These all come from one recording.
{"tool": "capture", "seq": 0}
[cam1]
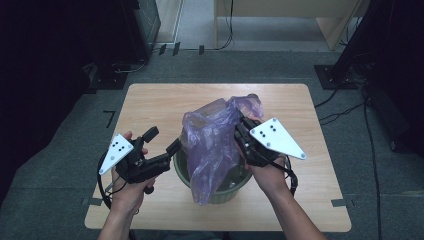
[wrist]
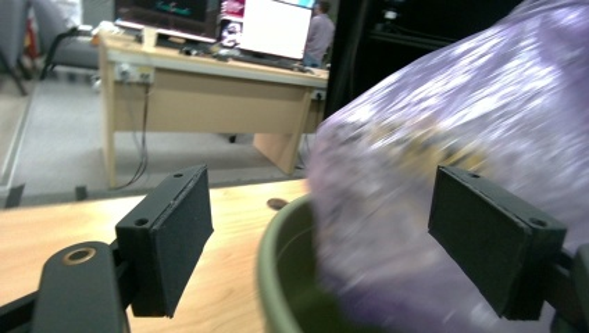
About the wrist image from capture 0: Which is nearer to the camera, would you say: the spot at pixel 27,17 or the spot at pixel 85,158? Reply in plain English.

The spot at pixel 85,158 is in front.

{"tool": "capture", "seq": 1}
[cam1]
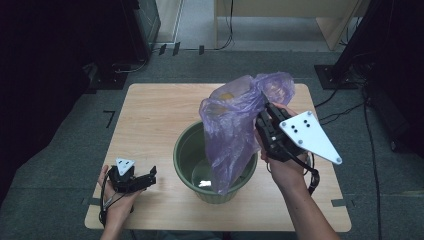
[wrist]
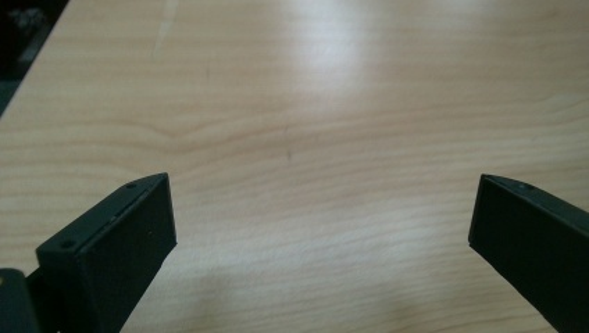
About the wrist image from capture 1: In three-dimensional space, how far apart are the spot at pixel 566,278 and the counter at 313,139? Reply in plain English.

About 11 centimetres.

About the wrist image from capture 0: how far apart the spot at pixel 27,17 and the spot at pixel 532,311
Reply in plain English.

My estimate is 382 centimetres.

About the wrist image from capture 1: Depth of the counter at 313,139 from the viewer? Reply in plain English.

Estimated at 16 centimetres.

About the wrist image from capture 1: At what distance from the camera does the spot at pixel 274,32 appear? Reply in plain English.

I'd estimate 21 centimetres.

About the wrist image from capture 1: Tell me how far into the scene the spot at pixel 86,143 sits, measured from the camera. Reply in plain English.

The camera is 15 centimetres from the spot at pixel 86,143.

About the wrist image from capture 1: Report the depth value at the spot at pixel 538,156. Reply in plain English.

The depth is 16 centimetres.

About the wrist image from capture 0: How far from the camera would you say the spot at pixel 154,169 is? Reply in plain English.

It's roughly 189 centimetres from the lens.

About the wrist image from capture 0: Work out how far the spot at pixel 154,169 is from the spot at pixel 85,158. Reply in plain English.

That's roughly 40 centimetres.

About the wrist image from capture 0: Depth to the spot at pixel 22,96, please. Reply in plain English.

Approximately 246 centimetres.

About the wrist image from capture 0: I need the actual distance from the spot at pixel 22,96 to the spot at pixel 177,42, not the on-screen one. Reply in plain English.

Roughly 165 centimetres.

